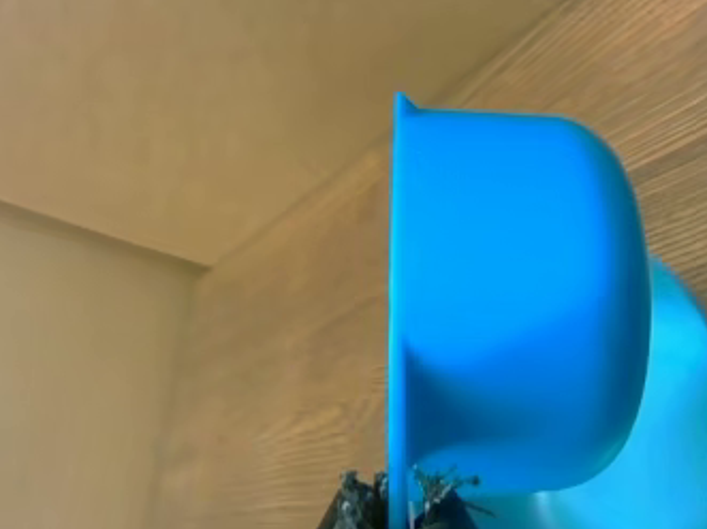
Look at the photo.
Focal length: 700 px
Between the surface at [90, 54] and the surface at [513, 318], the object deeper in the scene is the surface at [90, 54].
The distance from the camera to the surface at [582, 402] is 4 inches.
The surface at [344, 54] sits 23 inches from the camera.
The camera sees the surface at [697, 517] at a depth of 10 inches.
